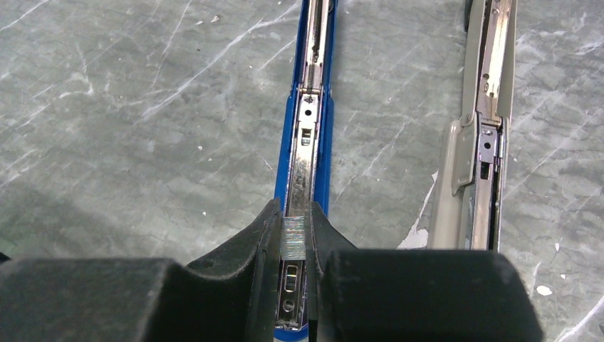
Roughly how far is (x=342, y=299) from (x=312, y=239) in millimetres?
64

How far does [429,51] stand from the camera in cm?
22.3

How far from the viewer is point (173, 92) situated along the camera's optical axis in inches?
8.64

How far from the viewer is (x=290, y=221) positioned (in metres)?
0.159

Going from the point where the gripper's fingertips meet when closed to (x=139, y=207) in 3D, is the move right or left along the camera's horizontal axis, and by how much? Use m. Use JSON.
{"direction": "left", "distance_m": 0.105}

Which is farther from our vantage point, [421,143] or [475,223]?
[421,143]

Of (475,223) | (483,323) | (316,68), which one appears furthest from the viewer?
(316,68)

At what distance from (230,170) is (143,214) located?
0.206 ft

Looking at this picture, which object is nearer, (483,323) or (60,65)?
(483,323)

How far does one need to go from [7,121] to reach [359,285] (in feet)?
0.950

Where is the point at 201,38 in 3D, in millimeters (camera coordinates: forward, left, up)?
(229, 79, 97)

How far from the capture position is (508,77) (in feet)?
0.616

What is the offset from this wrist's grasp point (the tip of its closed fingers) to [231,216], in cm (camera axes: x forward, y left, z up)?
(5.0, 4.3, -1.1)

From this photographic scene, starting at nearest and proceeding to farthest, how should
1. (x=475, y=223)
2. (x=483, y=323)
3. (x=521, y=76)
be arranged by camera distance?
1. (x=483, y=323)
2. (x=475, y=223)
3. (x=521, y=76)

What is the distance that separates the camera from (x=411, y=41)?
22.5 centimetres

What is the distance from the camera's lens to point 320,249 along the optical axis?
8.5cm

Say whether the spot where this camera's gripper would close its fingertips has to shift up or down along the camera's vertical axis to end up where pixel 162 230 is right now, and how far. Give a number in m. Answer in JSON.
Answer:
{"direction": "down", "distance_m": 0.020}

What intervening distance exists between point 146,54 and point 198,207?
123 mm

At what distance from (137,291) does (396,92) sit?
21.2 centimetres

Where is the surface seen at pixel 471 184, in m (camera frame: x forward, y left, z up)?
(0.177, -0.094, -0.009)

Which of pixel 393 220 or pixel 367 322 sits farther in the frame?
pixel 393 220

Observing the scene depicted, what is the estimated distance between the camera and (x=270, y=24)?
0.757 ft

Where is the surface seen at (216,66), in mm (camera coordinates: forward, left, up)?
(224, 66, 75)

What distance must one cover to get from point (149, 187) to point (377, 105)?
0.163 meters

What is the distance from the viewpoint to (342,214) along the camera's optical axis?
0.198 m

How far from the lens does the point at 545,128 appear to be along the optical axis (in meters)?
0.209

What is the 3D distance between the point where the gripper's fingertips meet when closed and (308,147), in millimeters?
43
